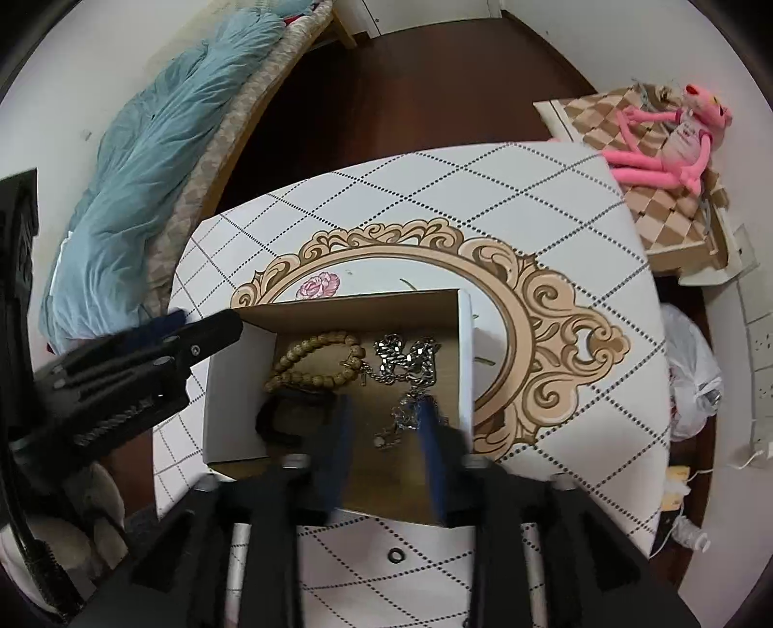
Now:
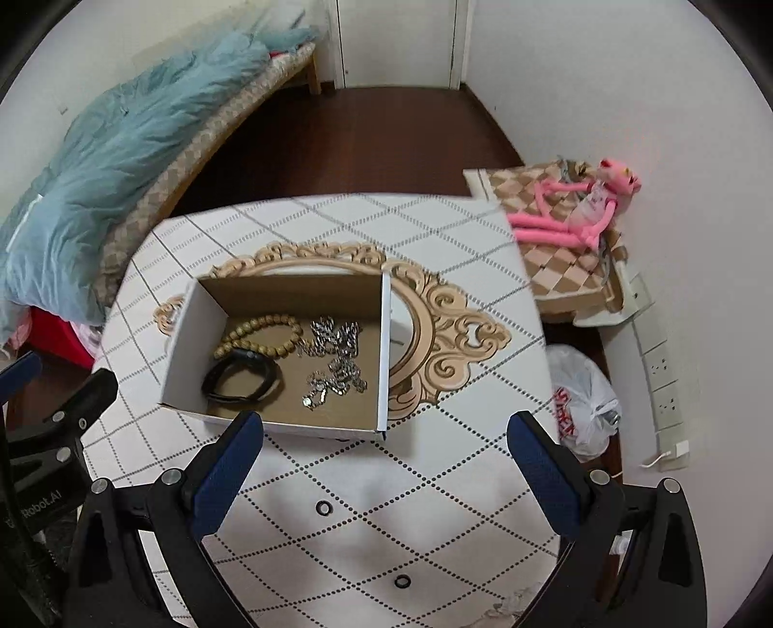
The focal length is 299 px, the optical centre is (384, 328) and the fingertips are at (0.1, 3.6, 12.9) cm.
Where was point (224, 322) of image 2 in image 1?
[273, 345]
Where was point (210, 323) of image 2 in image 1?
[256, 350]
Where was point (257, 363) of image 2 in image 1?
[311, 404]
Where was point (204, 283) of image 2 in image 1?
[240, 313]
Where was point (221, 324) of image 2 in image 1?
[270, 349]
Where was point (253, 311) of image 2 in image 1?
[305, 328]
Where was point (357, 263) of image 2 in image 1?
[426, 247]
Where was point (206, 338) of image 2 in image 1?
[254, 368]
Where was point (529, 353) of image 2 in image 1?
[649, 367]
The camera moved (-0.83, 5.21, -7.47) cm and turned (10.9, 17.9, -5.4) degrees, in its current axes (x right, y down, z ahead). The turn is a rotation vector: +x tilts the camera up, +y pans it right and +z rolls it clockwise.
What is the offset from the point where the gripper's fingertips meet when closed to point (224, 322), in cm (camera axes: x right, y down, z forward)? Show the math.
In image 1: (273, 345)
Lens distortion: too large to triangulate
Depth by eye ≈ 28.0 cm
Right of the camera ≈ -16.6 cm
Down from the camera ≈ -0.6 cm
Offset = (right, down, depth) − fingertips = (-16.6, -0.6, 28.0) − (0.1, 3.6, 12.9) = (-16.7, -4.2, 15.1) cm
Would closing now pinch that exact spot? no
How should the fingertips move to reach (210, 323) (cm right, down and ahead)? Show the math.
In image 1: (256, 350)
Lens distortion: too large to triangulate
Depth by eye ≈ 25.5 cm
Right of the camera ≈ -16.8 cm
Down from the camera ≈ -0.5 cm
Offset = (right, down, depth) − fingertips = (-16.8, -0.5, 25.5) − (0.1, 3.6, 12.9) = (-16.9, -4.1, 12.6) cm
Would closing now pinch that exact spot? no
